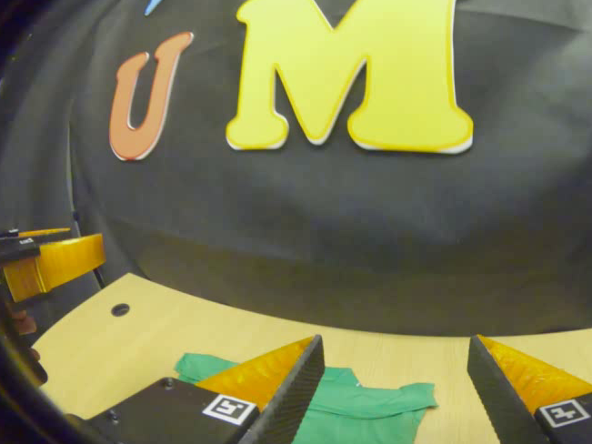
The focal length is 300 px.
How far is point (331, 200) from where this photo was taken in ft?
1.19

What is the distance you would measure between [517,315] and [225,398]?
1.401 ft

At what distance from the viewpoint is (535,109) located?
0.21 m

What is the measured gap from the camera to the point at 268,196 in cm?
40.4

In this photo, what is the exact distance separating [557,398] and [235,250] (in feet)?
1.48

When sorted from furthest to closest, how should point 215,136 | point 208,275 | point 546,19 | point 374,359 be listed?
point 208,275, point 215,136, point 374,359, point 546,19

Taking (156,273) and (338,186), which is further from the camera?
(156,273)

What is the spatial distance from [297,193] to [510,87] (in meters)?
0.30

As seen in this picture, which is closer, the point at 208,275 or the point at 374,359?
the point at 374,359

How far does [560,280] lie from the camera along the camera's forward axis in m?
0.26

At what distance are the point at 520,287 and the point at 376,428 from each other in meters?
0.28

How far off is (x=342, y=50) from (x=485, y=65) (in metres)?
0.17

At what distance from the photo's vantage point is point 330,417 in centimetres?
28.3

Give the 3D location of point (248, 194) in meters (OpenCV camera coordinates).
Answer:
(-0.070, -0.044, 0.420)

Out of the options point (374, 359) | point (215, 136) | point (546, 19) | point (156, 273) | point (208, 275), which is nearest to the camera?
point (546, 19)

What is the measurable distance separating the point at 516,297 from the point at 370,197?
10.27 inches

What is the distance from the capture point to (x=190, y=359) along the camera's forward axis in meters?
0.41

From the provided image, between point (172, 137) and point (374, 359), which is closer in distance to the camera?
point (374, 359)

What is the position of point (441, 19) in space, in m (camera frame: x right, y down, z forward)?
(0.142, -0.275, 0.232)

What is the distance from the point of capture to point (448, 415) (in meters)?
0.25

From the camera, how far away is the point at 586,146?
0.19m

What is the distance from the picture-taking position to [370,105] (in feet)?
1.00

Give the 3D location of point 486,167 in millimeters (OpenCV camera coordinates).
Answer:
(201, -68, 260)
